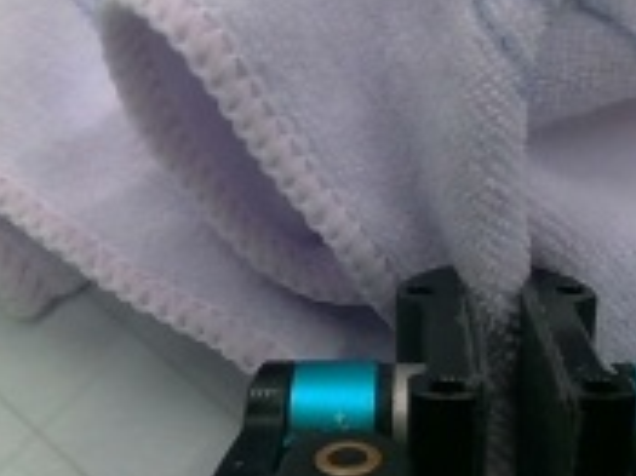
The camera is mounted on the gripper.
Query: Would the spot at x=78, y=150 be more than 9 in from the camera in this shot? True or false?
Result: False.
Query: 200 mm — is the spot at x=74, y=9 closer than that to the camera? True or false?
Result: True.
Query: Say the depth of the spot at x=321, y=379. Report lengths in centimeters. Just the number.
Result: 8.1
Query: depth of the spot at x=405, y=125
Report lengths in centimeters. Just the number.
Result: 10.1
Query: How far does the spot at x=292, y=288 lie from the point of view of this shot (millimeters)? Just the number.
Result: 104
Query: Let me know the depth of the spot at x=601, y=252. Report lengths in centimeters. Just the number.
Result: 10.4
